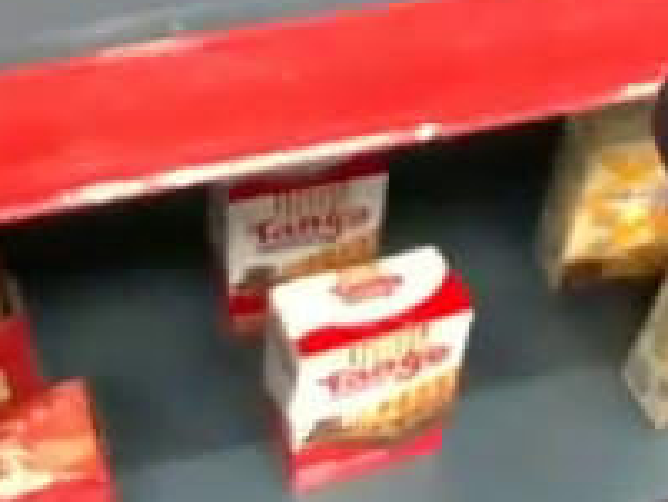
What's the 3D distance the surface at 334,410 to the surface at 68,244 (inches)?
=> Approx. 9.4 inches
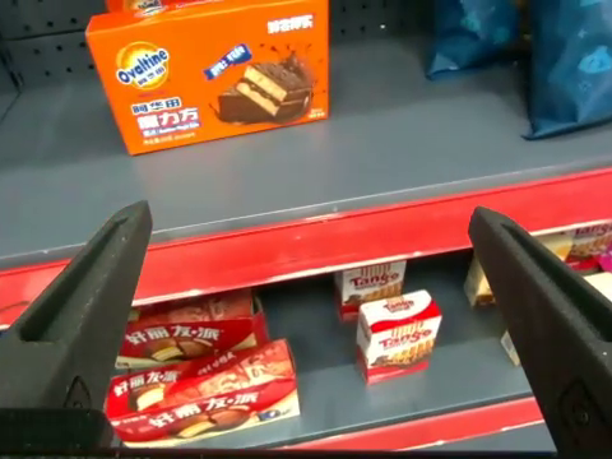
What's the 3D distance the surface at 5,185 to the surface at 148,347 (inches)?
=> Approx. 13.4 inches
